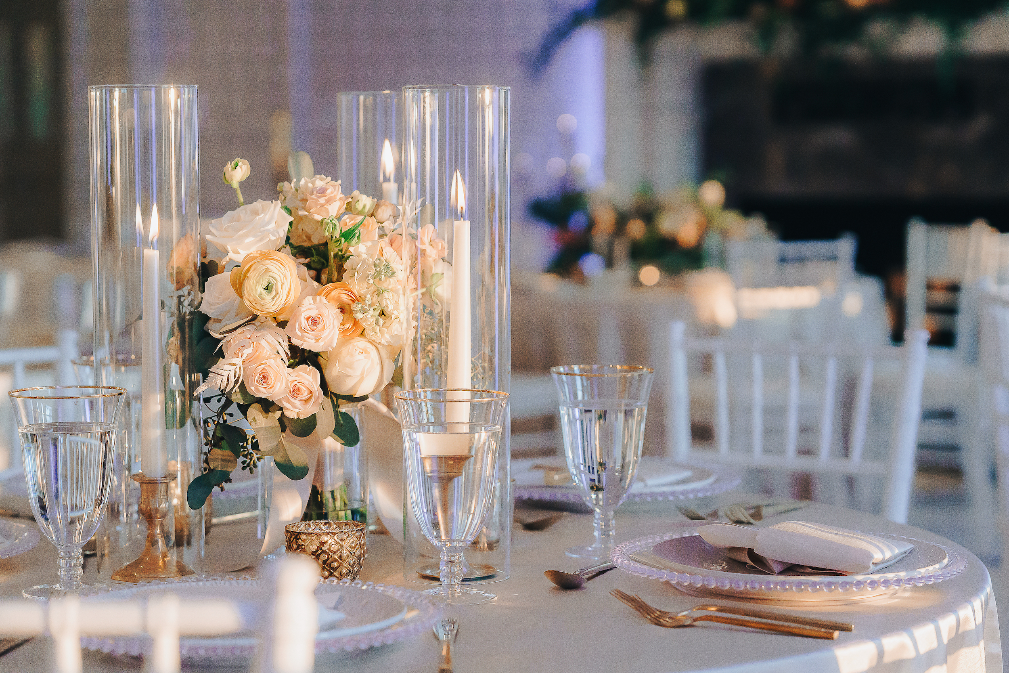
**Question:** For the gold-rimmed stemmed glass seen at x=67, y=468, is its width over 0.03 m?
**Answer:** Yes

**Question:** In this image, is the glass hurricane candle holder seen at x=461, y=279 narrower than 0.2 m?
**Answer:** Yes

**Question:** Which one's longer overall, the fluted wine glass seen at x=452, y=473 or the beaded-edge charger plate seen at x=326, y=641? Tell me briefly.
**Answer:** Looks like the beaded-edge charger plate.

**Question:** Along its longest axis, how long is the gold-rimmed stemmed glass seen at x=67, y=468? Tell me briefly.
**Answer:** Somewhere around 0.2 m.

